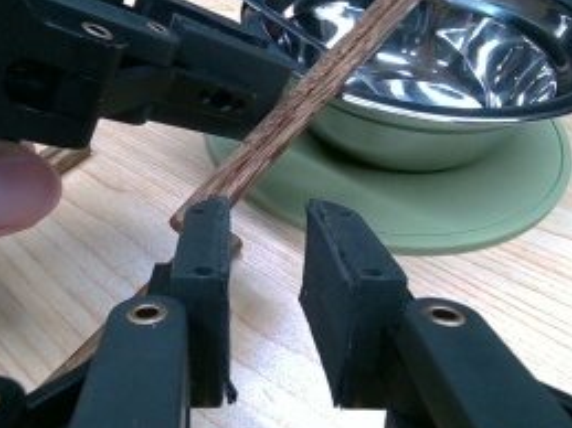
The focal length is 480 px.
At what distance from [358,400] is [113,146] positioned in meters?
0.160

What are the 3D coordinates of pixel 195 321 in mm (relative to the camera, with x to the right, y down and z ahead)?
(-16, 18, 81)

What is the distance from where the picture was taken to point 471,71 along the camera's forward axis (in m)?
0.225

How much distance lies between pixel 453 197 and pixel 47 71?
0.159 metres

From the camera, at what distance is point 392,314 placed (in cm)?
7.9

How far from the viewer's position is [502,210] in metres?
0.189

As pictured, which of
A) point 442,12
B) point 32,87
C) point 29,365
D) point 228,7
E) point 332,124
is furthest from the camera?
point 228,7

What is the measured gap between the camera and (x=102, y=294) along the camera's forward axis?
15.3cm

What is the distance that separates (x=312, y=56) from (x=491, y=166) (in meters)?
0.085

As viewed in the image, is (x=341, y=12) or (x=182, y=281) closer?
(x=182, y=281)

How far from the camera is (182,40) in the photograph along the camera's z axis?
0.092 meters

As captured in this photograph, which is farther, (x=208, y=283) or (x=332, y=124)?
(x=332, y=124)

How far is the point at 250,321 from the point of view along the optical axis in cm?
15.2

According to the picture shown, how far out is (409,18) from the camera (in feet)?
0.781

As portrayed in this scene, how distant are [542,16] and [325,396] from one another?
0.587 ft

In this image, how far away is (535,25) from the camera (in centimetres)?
21.3

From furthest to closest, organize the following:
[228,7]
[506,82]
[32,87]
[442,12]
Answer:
[228,7], [442,12], [506,82], [32,87]

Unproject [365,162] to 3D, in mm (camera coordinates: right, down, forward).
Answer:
(31, -20, 194)

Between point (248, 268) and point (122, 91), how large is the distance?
0.095 metres

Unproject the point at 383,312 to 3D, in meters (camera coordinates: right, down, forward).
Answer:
(0.015, 0.016, 0.079)

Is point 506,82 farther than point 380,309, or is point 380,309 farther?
point 506,82

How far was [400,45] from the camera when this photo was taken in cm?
23.9

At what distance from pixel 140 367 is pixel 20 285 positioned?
0.369 feet
